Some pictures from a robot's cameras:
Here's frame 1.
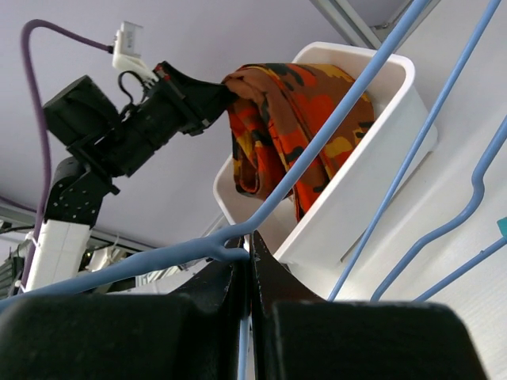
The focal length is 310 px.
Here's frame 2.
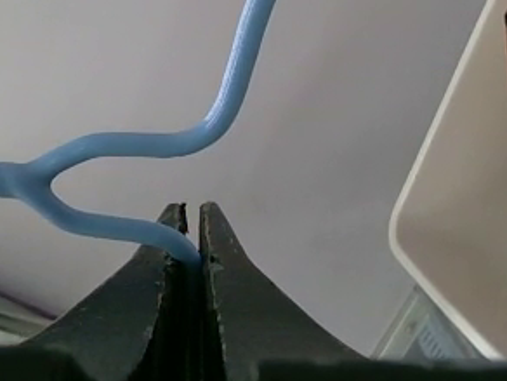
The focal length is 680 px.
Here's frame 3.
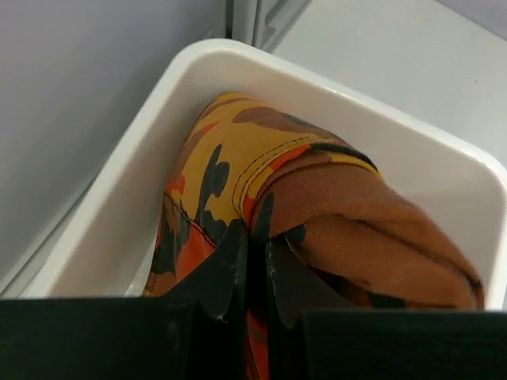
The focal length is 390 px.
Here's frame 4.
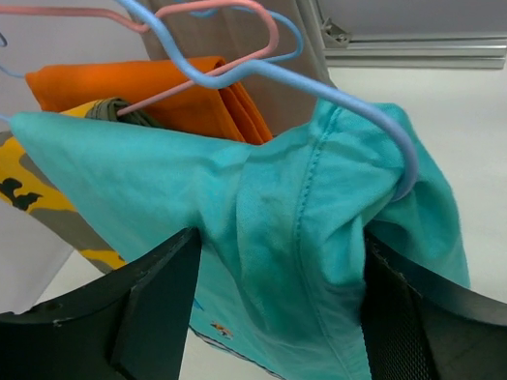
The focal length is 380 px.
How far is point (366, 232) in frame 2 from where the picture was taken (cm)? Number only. 91.1
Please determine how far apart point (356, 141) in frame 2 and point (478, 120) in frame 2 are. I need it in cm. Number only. 17.2
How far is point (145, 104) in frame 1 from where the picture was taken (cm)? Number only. 38.6
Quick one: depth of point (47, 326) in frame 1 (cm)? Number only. 3.1
